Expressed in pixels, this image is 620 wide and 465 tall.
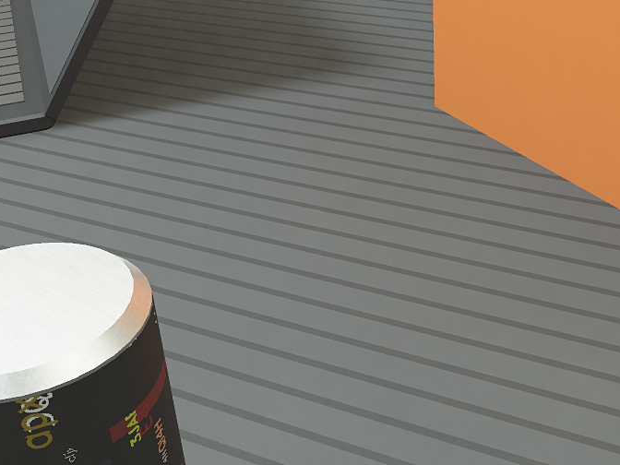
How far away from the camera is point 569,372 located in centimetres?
39.9

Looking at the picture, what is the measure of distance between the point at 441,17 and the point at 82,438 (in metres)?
0.424

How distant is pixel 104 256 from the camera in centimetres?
26.8

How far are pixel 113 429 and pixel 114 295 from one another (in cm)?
3.3

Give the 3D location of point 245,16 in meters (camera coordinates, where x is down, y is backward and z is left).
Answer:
(-0.178, -0.821, 0.053)

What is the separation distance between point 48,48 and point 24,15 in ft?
0.474

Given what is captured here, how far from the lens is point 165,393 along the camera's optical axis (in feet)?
0.865

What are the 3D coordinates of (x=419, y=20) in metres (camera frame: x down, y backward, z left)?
(-0.167, -0.780, -0.086)

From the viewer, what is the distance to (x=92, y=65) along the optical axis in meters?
0.747

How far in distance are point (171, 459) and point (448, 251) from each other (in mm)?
246

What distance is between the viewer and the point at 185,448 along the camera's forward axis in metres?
0.380

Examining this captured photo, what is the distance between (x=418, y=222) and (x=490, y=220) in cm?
3.7

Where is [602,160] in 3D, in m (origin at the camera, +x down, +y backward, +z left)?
(-0.037, -0.507, -0.151)

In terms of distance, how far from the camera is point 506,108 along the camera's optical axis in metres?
0.567

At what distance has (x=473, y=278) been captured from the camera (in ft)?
1.519

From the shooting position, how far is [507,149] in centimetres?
57.6

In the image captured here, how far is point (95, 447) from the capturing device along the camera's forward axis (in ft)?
0.792
